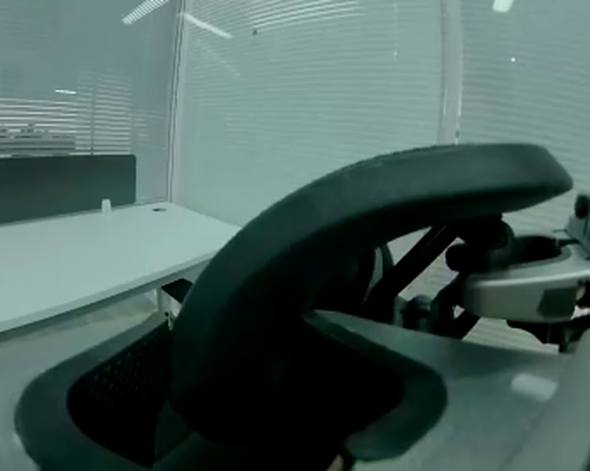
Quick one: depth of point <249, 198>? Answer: It's about 1032 millimetres away.
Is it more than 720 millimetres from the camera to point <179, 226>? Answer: Yes.
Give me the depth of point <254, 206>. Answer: The camera is 1031 millimetres from point <254, 206>.
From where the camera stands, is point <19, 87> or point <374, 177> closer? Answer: Looks like point <374, 177>.
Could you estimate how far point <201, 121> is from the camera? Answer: Point <201, 121> sits about 1052 millimetres away.
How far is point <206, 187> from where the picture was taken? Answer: Depth: 1126 millimetres.
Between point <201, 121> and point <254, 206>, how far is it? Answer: I get 486 millimetres.
